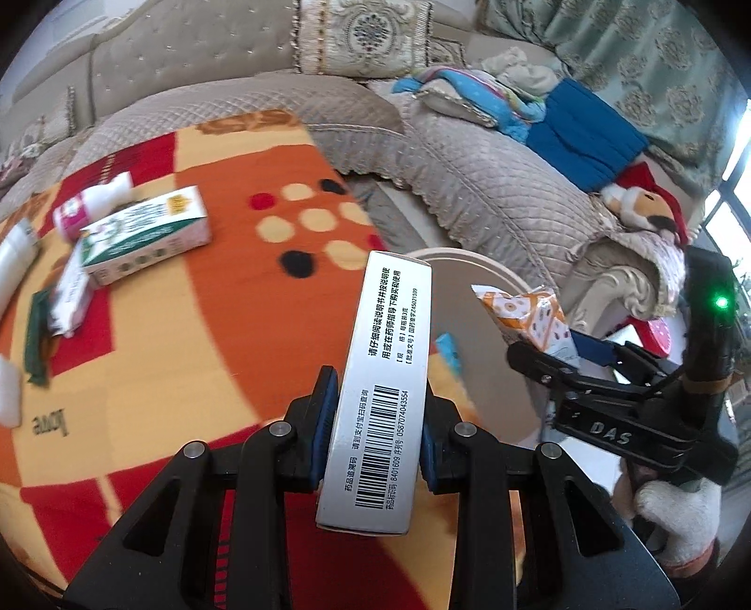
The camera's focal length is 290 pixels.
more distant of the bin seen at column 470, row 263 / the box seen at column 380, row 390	bin
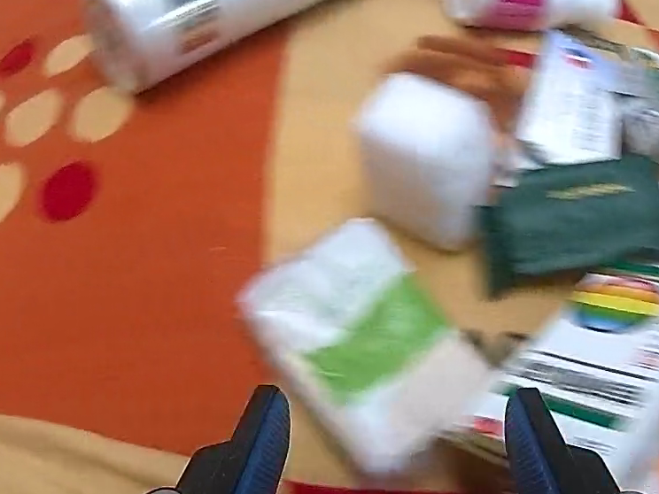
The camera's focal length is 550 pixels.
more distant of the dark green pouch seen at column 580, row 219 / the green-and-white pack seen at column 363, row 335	dark green pouch
